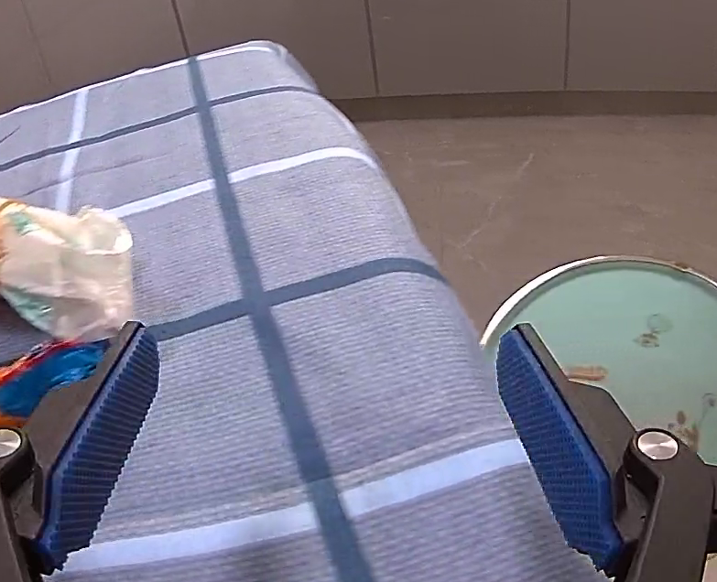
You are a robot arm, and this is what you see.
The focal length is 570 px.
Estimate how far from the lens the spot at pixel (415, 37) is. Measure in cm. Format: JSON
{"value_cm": 109.1}
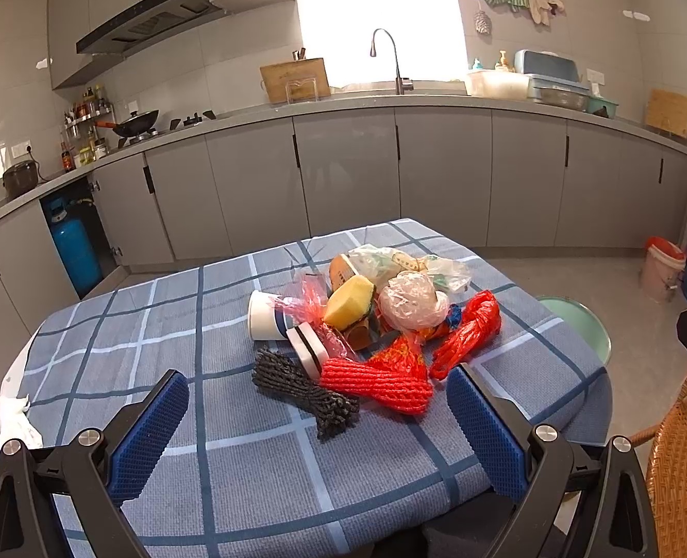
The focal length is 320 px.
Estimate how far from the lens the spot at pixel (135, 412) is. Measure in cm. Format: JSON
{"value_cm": 7.4}
